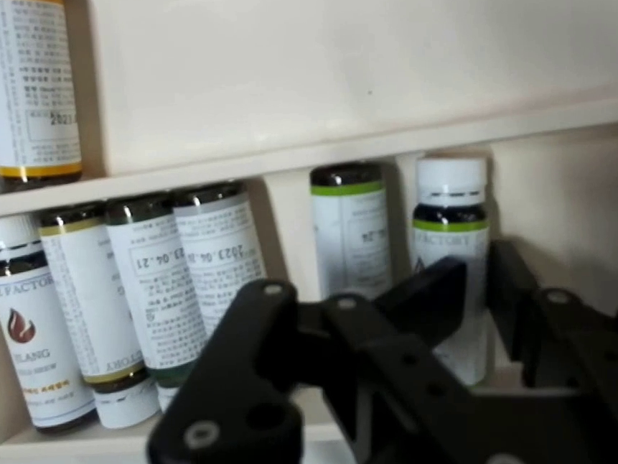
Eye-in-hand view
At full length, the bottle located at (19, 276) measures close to eight centimetres.
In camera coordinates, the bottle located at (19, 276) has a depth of seventeen centimetres.
